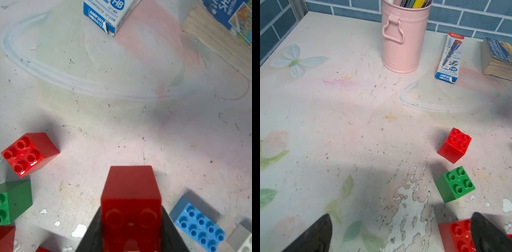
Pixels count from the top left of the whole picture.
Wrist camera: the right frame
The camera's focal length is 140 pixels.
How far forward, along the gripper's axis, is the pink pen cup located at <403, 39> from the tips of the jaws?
I'd say 0.257 metres.

